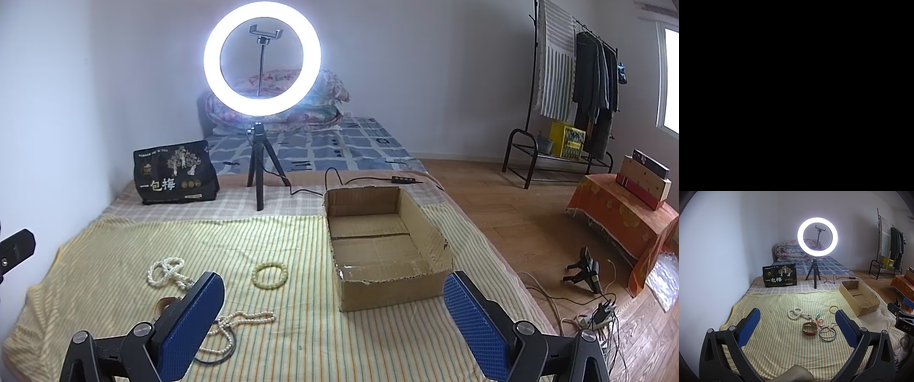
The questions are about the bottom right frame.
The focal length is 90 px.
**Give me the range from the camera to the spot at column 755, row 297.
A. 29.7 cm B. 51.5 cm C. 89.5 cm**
B

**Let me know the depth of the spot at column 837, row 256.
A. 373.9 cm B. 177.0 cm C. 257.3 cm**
B

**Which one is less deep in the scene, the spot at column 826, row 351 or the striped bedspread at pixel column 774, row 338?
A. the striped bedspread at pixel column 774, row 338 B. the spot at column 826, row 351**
B

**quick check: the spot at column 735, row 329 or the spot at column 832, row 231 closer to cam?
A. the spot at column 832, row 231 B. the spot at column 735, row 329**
B

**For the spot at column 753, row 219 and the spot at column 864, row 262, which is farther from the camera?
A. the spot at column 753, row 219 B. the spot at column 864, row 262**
B

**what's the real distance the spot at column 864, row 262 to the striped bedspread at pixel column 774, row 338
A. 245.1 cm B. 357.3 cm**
A

